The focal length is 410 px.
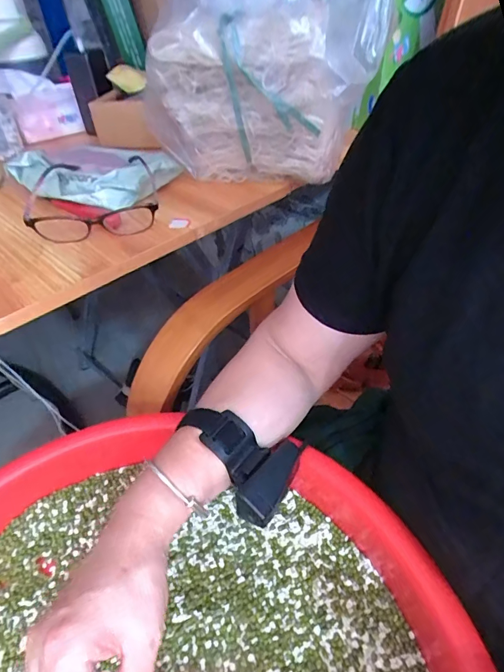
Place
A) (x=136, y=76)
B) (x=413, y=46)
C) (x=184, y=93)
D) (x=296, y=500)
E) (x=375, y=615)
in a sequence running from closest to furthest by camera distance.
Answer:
(x=375, y=615), (x=296, y=500), (x=184, y=93), (x=413, y=46), (x=136, y=76)

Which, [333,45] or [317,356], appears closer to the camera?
[317,356]

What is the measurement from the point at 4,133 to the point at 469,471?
2.728ft

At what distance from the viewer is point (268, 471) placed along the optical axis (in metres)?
0.342

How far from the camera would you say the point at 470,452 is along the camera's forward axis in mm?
222

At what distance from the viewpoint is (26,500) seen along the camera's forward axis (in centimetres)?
43.1

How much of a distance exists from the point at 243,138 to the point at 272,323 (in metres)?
0.271

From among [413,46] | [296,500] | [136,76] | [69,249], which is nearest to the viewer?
[296,500]

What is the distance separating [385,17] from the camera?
472 millimetres

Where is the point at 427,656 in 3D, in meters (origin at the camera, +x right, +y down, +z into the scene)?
(0.133, 0.243, 0.305)

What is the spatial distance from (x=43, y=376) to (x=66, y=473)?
2.600 ft

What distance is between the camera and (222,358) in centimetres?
64.7

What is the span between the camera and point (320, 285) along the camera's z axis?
0.331 m

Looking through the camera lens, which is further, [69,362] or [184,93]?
[69,362]

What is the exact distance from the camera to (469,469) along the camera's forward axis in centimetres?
22.6

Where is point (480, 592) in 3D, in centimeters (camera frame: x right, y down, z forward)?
(14.1, 15.9, 24.9)

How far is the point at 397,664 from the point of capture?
0.994 ft

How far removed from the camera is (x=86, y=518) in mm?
419

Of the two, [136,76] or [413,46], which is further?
[136,76]

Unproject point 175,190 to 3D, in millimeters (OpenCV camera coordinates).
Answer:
(-104, -199, 570)

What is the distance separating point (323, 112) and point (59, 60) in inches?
19.03

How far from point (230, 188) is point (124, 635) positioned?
0.498 m

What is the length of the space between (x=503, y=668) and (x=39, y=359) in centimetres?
118.3
